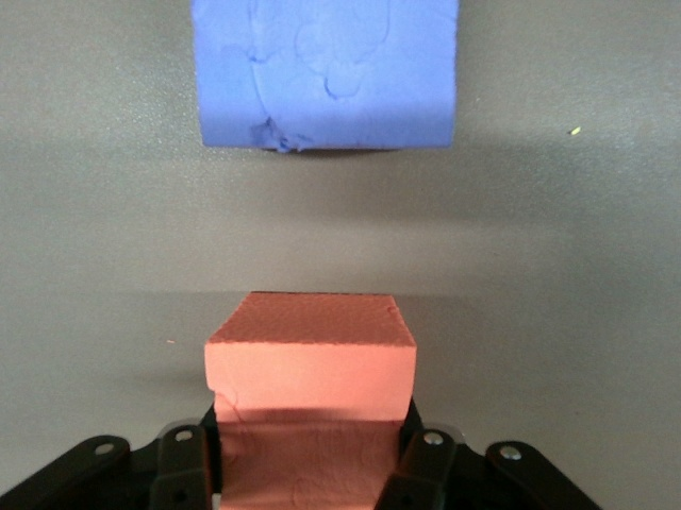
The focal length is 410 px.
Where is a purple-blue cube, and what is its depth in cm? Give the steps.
Position in the image: (324, 69)
Opposite edges: (196, 75), (454, 75)
Span in the image = 454 - 196 = 258 px
Physical span ~ 6.0 cm
Distance from the camera = focal length * physical span / span in the image = 410 * 6.0 / 258 = 9.5 cm
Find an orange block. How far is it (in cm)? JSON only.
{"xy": [309, 362], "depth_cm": 11.8}
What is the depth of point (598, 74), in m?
0.15
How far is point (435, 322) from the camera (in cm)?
17.6
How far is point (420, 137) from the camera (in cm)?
10.1
